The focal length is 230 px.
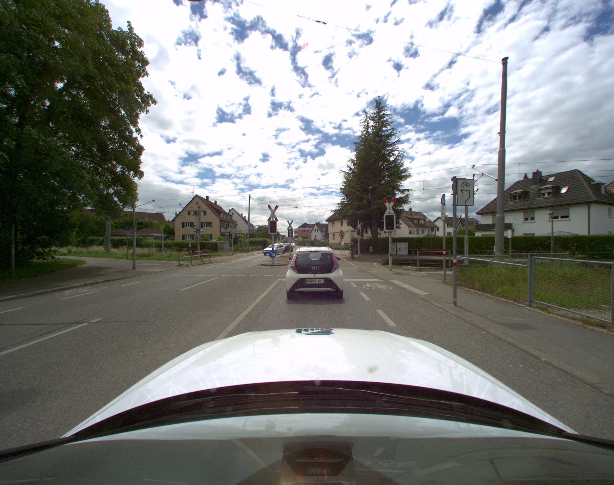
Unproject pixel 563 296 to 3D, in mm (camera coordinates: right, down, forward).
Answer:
(6301, 1364, 5749)

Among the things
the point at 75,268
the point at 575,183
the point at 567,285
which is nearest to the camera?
the point at 567,285

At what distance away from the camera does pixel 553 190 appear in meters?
29.3

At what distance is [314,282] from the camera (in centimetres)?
624

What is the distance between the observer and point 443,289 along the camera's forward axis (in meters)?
7.45

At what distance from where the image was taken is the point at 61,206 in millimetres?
9042

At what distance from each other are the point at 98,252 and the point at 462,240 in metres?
39.2

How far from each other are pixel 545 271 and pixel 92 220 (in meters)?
81.7

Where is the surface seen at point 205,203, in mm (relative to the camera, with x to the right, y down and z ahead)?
(-25391, -9017, 55385)

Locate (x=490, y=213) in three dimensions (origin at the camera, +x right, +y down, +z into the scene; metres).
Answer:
(27.20, -4.09, 34.89)

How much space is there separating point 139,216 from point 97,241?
25459 millimetres

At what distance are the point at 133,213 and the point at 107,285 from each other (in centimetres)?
616

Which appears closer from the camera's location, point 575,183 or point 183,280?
point 183,280

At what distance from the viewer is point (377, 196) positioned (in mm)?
25972

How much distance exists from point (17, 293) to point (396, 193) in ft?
97.0

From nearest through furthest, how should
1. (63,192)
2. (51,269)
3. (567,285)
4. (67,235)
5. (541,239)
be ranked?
(567,285), (63,192), (51,269), (67,235), (541,239)

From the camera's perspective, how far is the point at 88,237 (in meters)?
49.5

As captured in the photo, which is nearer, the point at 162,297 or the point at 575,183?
the point at 162,297

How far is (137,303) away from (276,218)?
37.7 feet

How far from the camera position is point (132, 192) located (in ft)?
48.9

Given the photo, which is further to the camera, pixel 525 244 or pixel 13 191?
pixel 525 244

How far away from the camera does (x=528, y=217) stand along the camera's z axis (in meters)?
30.8

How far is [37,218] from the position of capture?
1237cm
